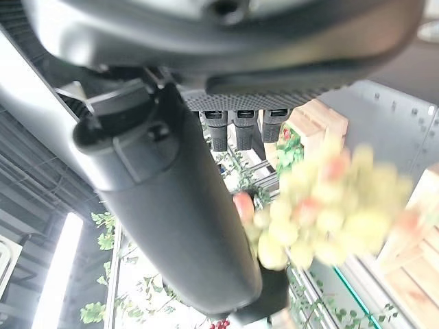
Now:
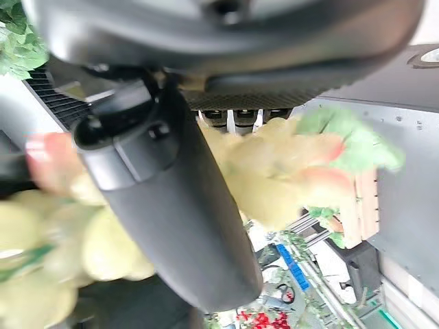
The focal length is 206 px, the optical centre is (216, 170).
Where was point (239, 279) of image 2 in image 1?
on the gripper
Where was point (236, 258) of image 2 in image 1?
on the gripper
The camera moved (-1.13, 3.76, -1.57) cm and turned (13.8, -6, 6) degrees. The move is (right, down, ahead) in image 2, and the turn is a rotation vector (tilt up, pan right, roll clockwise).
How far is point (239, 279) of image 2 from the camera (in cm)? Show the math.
Match in image 1: it moves with the camera, so can't triangulate
Estimated depth ≈ 6.5 cm
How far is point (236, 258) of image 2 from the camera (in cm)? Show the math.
Match in image 1: it moves with the camera, so can't triangulate
Estimated depth ≈ 6.3 cm
